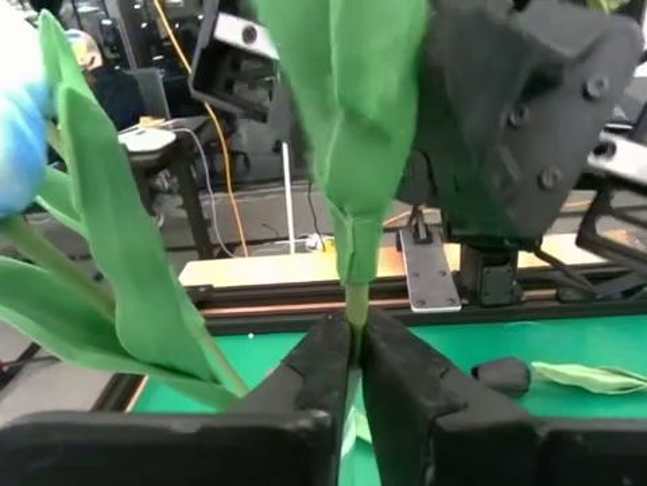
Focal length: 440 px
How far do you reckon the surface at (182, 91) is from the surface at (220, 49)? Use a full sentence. A string stretched from the surface at (182, 91) to the surface at (220, 49) would measure 118.7 inches.
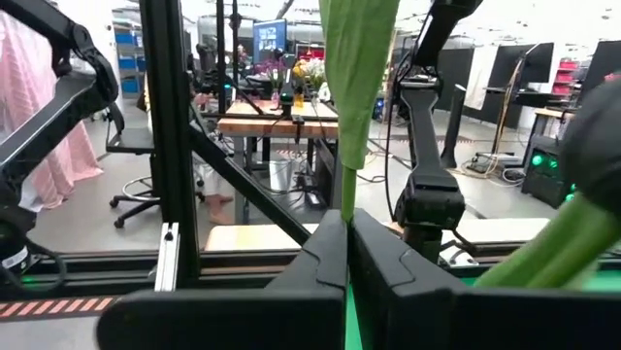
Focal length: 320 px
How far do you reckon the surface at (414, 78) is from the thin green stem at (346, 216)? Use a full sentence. A string stretched from the surface at (414, 78) to the thin green stem at (346, 216) would measure 21.7 inches.
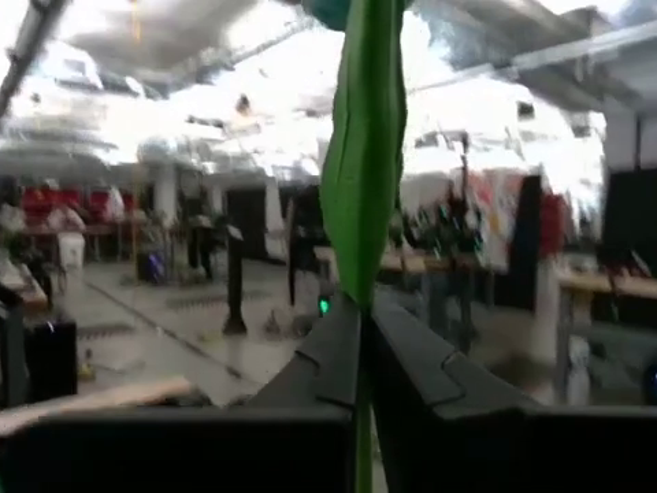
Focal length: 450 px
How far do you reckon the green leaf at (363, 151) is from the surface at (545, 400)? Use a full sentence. A string stretched from the green leaf at (363, 151) to the surface at (545, 400) would measure 121.4 inches.
